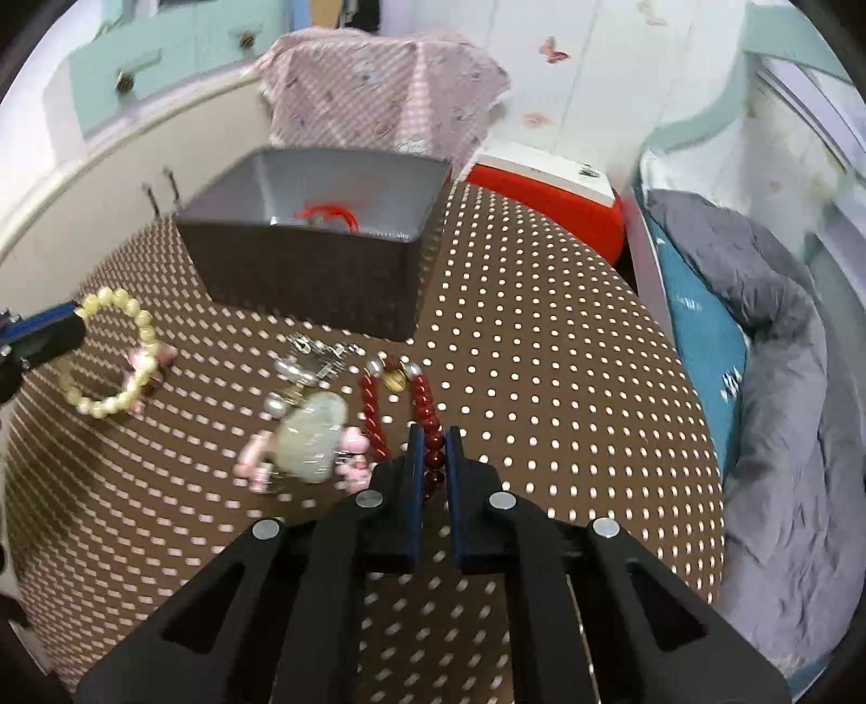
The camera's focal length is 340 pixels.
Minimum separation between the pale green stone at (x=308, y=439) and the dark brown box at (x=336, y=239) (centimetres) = 4.2 cm
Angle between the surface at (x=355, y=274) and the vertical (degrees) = 5 degrees
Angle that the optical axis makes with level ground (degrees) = 54 degrees
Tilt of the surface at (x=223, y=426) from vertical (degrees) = 90 degrees
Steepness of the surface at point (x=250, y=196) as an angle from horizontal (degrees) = 89 degrees
